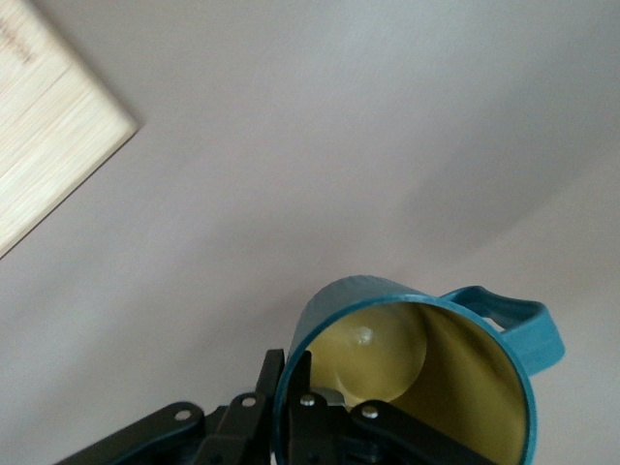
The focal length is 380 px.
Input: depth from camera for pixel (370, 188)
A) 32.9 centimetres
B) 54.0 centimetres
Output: A) 32.9 centimetres
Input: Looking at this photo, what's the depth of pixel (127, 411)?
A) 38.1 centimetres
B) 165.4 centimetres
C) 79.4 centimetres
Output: A) 38.1 centimetres
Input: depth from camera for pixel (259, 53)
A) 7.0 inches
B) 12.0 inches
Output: B) 12.0 inches
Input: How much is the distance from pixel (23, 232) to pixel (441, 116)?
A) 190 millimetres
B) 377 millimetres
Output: B) 377 millimetres
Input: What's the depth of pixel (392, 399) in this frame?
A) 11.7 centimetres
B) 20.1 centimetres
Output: B) 20.1 centimetres
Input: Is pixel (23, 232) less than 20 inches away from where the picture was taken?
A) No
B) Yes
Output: B) Yes
